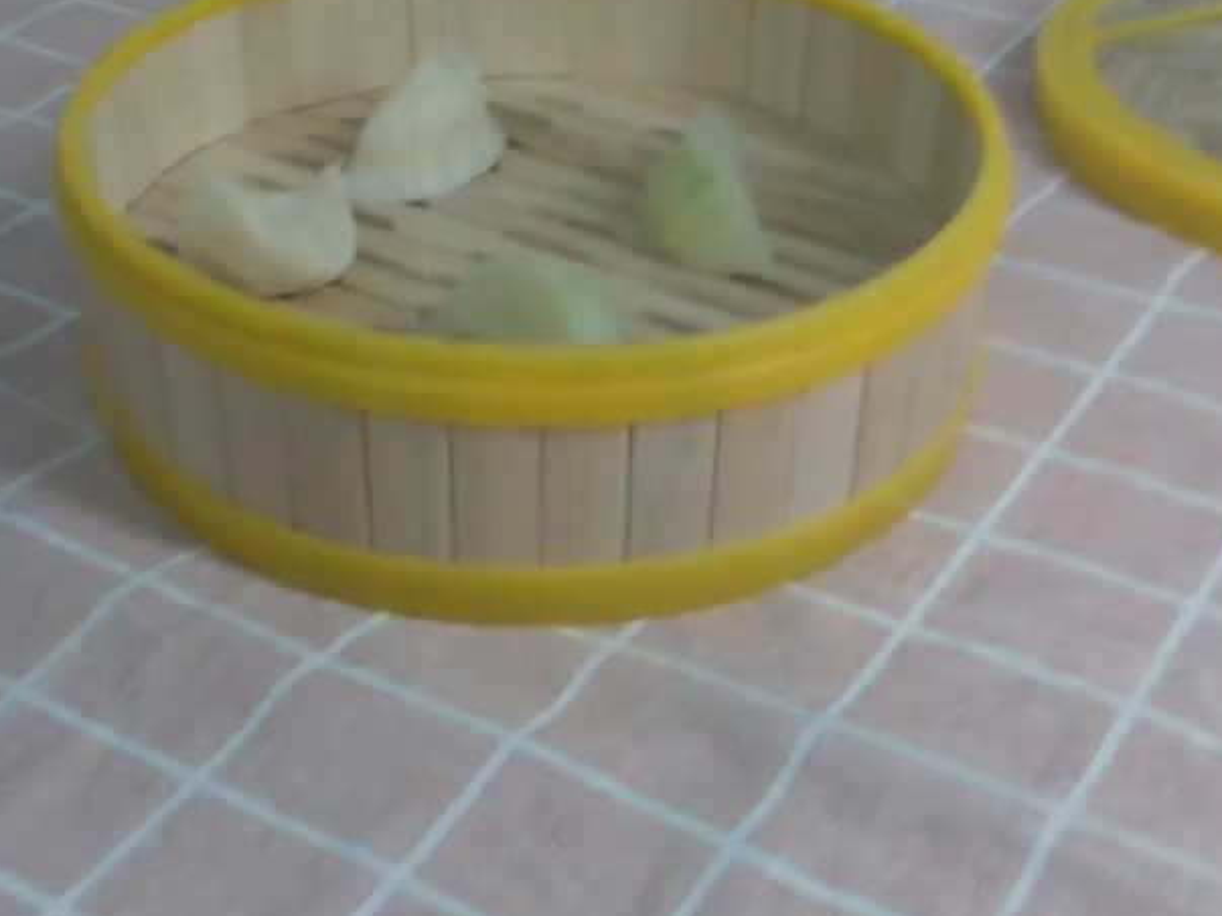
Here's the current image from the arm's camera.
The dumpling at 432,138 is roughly 30 mm across.
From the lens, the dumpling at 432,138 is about 495 mm away.
